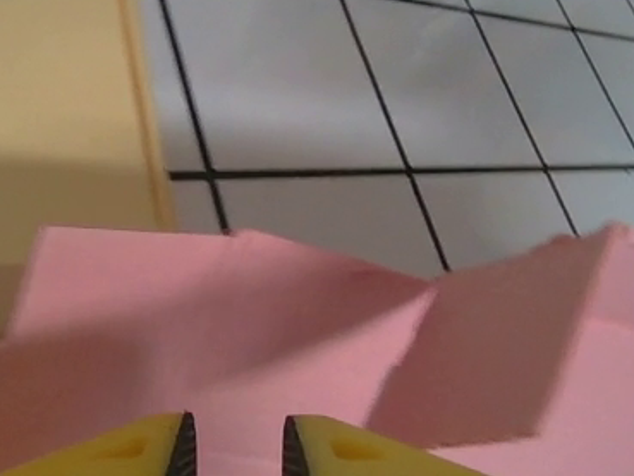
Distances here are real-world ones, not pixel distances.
Question: how far apart the spot at (164, 200) and the spot at (354, 225)
Reply in plain English.
Answer: Taking depth into account, the spot at (164, 200) and the spot at (354, 225) are 11.2 cm apart.

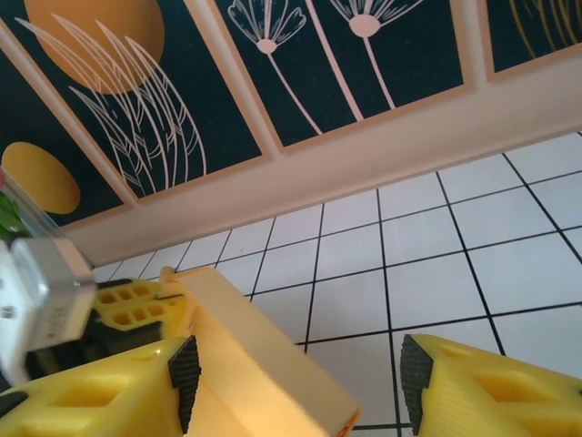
Question: how far apart the spot at (386, 181) and the spot at (200, 320)
Reply in plain English.
Answer: Taking depth into account, the spot at (386, 181) and the spot at (200, 320) are 47.3 cm apart.

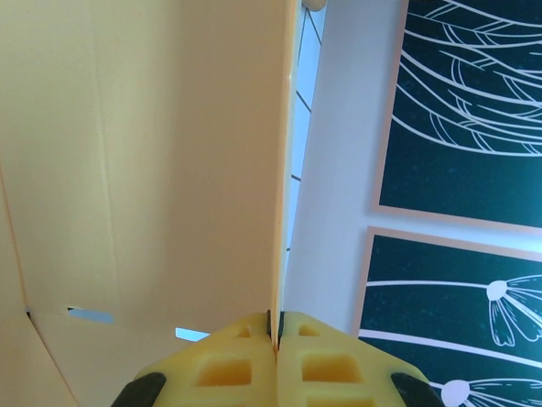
Question: how far apart the spot at (390, 236) and the spot at (442, 84)
Reply in plain English.
Answer: Taking depth into account, the spot at (390, 236) and the spot at (442, 84) are 22.7 cm apart.

